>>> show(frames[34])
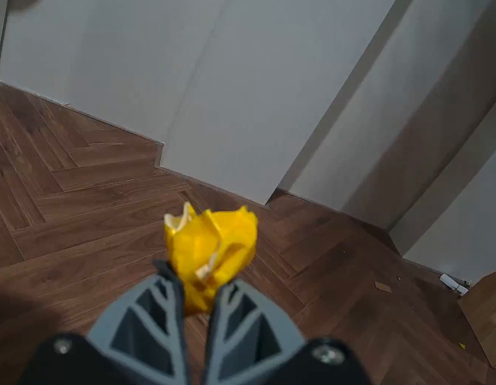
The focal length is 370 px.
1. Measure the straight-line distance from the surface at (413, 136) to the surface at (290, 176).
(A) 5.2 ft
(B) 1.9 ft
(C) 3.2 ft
B
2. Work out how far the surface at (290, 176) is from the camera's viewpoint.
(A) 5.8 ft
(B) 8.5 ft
A
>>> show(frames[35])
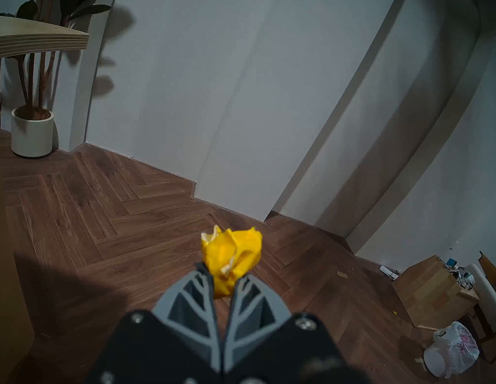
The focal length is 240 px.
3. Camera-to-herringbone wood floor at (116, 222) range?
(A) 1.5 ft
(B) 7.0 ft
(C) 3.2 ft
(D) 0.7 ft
C
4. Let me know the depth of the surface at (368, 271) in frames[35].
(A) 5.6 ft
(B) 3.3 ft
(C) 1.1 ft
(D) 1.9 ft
A
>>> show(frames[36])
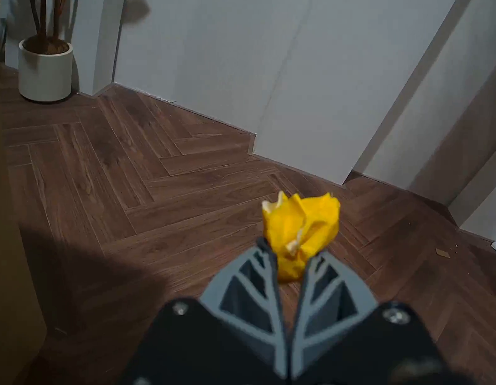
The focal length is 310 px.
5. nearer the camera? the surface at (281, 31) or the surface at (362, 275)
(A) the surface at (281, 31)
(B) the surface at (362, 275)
B
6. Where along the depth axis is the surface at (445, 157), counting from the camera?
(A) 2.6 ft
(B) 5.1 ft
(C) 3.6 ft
B
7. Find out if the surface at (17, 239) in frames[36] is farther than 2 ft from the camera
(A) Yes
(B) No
B
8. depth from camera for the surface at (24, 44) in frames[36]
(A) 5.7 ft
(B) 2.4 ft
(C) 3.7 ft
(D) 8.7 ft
C
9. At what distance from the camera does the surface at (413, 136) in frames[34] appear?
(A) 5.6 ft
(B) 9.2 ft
A
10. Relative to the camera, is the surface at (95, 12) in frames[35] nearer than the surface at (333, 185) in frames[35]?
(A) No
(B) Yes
B
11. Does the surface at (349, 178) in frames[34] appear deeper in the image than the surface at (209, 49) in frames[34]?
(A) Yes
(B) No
A
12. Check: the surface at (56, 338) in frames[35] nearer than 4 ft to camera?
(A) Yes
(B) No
A
